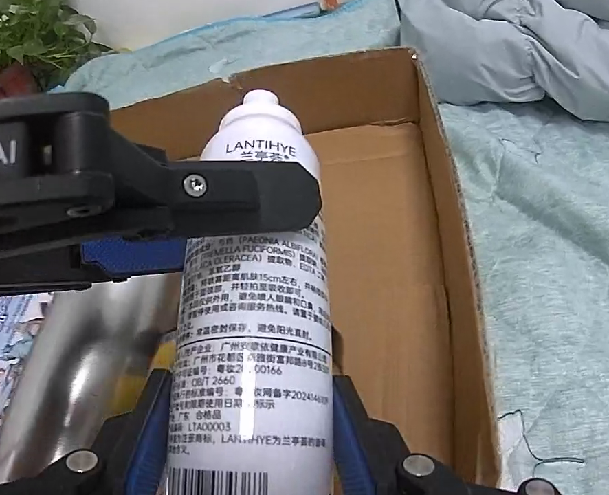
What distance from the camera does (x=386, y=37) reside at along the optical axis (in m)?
0.522

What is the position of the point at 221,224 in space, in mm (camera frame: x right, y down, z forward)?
(-19, -5, 96)

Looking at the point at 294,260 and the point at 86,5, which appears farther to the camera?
the point at 86,5

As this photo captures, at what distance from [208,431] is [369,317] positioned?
0.160 metres

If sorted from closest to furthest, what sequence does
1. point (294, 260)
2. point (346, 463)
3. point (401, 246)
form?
point (346, 463) < point (294, 260) < point (401, 246)

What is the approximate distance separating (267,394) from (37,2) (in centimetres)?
96.1

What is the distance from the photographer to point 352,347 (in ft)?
0.750

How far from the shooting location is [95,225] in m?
0.071

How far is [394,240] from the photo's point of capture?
27.1cm

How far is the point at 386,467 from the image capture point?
0.260 feet

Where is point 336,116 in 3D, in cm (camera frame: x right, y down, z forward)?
(2.9, -11.3, 35.2)

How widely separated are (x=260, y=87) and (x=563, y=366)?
0.305 m

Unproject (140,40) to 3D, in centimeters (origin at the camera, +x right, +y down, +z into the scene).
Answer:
(-36.7, -48.9, 84.5)

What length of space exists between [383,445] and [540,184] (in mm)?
250

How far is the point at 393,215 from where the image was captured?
285mm

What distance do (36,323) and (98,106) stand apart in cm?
26.4

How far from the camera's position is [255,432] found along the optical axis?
3.50 inches

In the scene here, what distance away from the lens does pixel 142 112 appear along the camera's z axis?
371 millimetres

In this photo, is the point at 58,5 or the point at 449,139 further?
the point at 58,5

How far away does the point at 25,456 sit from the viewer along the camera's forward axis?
136 mm

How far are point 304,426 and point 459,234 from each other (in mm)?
133

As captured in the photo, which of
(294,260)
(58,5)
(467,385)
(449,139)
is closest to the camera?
(294,260)

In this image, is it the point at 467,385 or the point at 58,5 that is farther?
the point at 58,5
